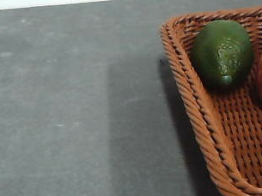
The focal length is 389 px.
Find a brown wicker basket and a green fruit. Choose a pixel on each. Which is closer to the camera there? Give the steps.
Brown wicker basket: pixel (216, 129), depth ≈ 24.1 cm
Green fruit: pixel (224, 54), depth ≈ 34.8 cm
Depths: 24.1 < 34.8
Closer to the camera: brown wicker basket
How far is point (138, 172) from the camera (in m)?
0.308
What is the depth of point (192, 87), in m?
0.294
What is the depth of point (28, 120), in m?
0.388
